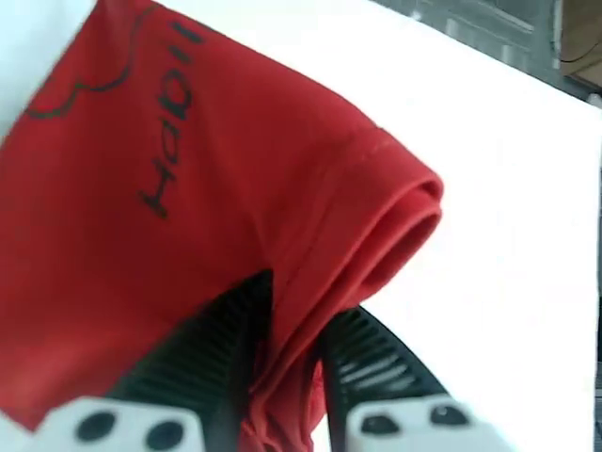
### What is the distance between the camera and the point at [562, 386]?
0.339 m

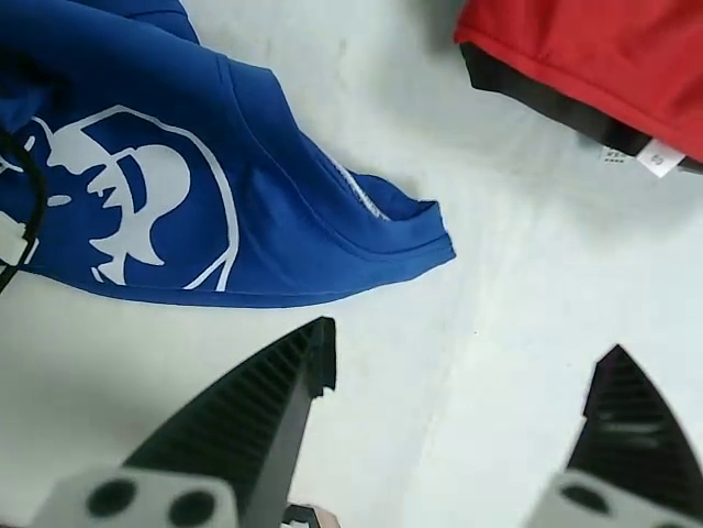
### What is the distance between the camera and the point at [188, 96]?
0.199 m

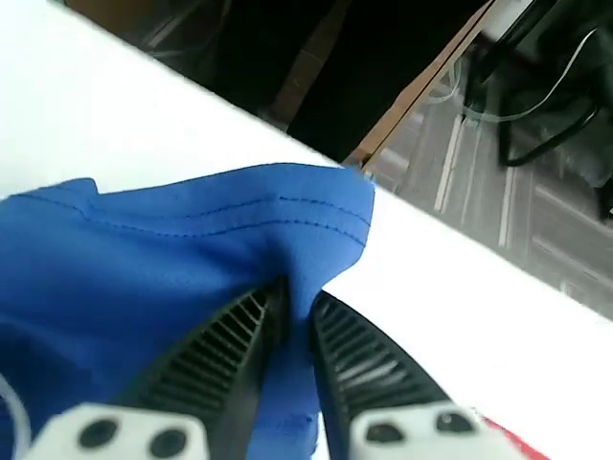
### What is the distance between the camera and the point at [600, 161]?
1.586 m

